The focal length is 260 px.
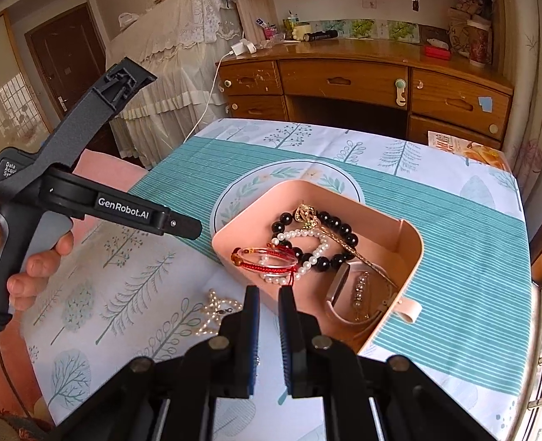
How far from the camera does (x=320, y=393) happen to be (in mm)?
66

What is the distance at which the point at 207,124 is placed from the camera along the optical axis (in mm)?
1217

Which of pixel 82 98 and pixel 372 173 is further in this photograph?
pixel 372 173

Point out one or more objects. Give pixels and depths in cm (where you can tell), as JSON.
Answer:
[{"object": "pink box", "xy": [416, 239], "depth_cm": 20.0}, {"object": "wooden desk", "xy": [350, 81], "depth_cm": 74.1}, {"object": "loose pearl strand", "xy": [213, 310]}]

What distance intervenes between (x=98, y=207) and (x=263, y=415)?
195mm

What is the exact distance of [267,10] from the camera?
1.05 meters

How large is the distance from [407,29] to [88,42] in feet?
11.01

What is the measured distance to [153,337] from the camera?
23.2 cm

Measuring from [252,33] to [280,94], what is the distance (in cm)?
50.2

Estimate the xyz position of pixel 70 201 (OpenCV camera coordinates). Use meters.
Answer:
(-0.109, -0.011, 0.106)

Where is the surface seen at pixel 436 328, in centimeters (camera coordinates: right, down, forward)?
(15.1, 9.6, 17.9)

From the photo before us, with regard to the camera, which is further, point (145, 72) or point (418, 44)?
point (418, 44)

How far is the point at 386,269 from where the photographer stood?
23.2 centimetres

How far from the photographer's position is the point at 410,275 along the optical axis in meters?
0.17

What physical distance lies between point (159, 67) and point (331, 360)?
5.076 ft

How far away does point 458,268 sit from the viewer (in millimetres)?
212

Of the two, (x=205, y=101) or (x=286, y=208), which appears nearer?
(x=286, y=208)

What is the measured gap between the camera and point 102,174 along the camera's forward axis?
2.949 feet
